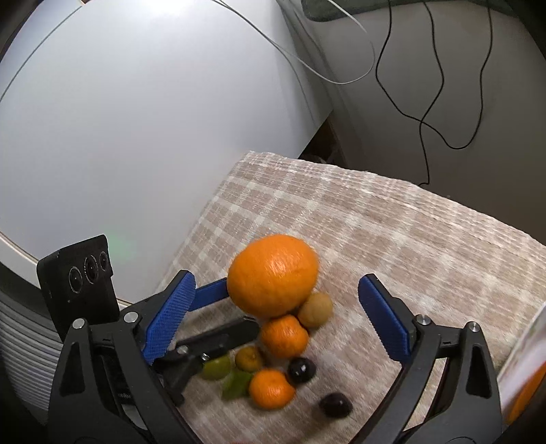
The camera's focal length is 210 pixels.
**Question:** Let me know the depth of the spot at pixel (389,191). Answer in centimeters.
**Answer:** around 18.1 cm

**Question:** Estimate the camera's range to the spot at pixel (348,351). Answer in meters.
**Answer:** around 0.132 m

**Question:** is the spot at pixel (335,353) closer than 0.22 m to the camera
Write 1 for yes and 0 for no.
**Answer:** 1

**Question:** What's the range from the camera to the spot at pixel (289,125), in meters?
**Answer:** around 0.413 m

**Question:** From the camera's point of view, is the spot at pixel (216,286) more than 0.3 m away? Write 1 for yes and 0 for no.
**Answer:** 0

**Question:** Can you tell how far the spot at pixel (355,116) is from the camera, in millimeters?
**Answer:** around 457 mm

